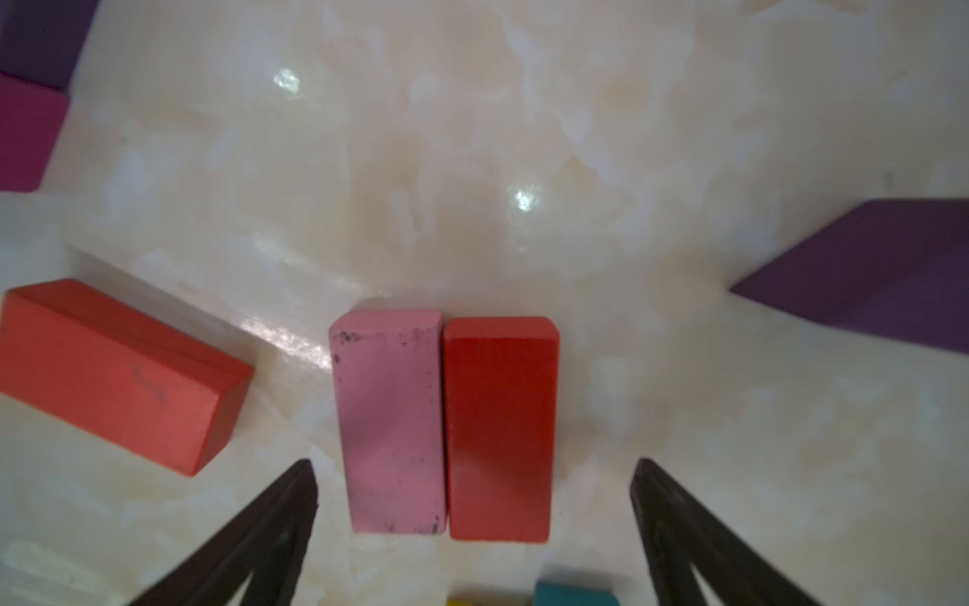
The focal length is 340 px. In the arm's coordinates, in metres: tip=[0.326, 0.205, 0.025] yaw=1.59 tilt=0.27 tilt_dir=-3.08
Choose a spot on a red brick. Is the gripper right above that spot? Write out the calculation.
Red brick: pixel (501, 424)
Spot straight below the gripper: (475, 483)
Error right in the image ≈ 0.007 m
Error up in the image ≈ 0.018 m
Image right, in the arm's axes = (cos(yaw), sin(yaw)) = (cos(1.59), sin(1.59)) = (-0.019, 1.000)
Image up, in the arm's axes = (-sin(yaw), cos(yaw)) = (-1.000, -0.019)
Move = error right × image right + error up × image up = 0.007 × (-0.019, 1.000) + 0.018 × (-1.000, -0.019) = (-0.018, 0.007) m
Goal = tip + move = (0.326, 0.205) + (-0.018, 0.007) = (0.308, 0.212) m
Length of the move = √((-0.018)² + 0.007²) = 0.019 m
Lined up (within 0.02 m)? 0.019 < 0.02, so yes
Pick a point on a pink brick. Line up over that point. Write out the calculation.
Pink brick: pixel (387, 419)
Spot straight below the gripper: (475, 483)
Error right in the image ≈ -0.024 m
Error up in the image ≈ 0.018 m
Image right, in the arm's axes = (cos(yaw), sin(yaw)) = (cos(1.59), sin(1.59)) = (-0.019, 1.000)
Image up, in the arm's axes = (-sin(yaw), cos(yaw)) = (-1.000, -0.019)
Move = error right × image right + error up × image up = -0.024 × (-0.019, 1.000) + 0.018 × (-1.000, -0.019) = (-0.018, -0.024) m
Goal = tip + move = (0.326, 0.205) + (-0.018, -0.024) = (0.308, 0.181) m
Length of the move = √((-0.018)² + (-0.024)²) = 0.030 m
Lined up before the move (within 0.02 m)? 0.030 ≥ 0.02, so no
